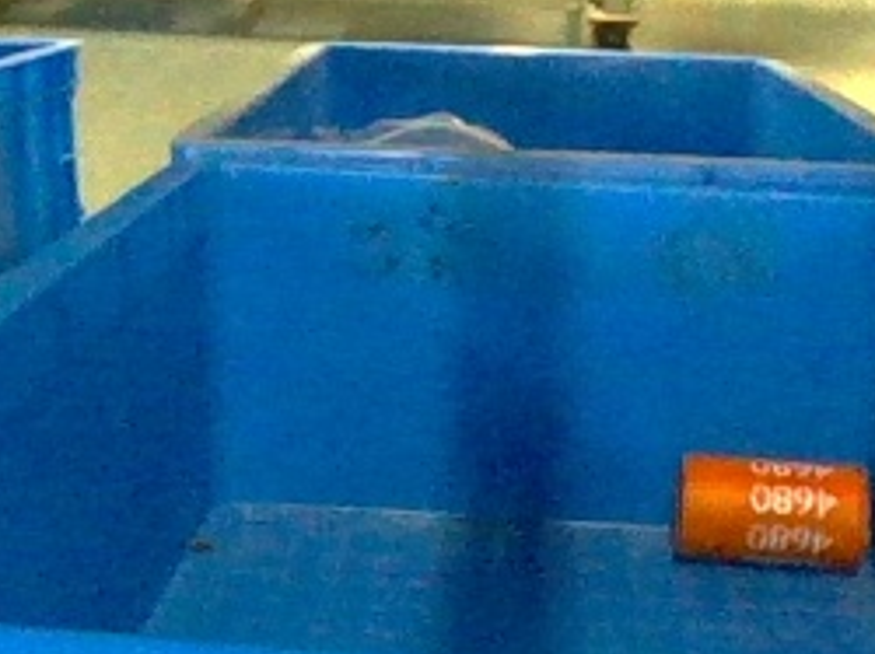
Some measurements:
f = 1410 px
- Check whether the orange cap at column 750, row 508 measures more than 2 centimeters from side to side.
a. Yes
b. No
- a. Yes
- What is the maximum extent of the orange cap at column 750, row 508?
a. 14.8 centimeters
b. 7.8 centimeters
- b. 7.8 centimeters
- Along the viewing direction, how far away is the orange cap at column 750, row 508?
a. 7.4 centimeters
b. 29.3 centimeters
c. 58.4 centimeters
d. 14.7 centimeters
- c. 58.4 centimeters
